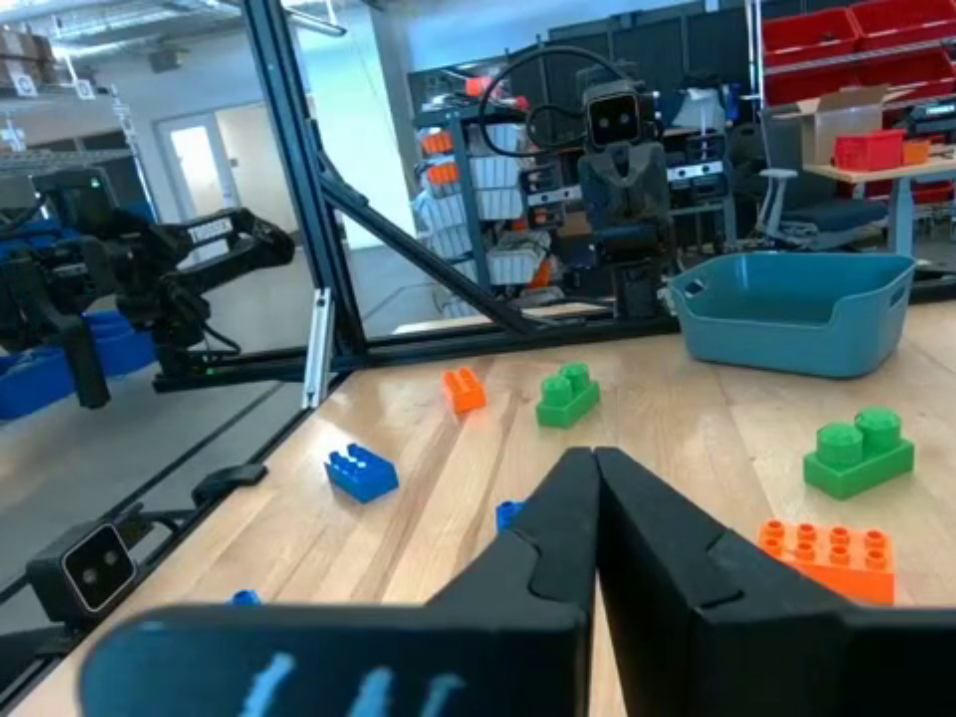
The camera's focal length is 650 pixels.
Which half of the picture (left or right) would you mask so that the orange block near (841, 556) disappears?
right
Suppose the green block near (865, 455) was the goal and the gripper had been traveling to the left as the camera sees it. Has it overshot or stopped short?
overshot
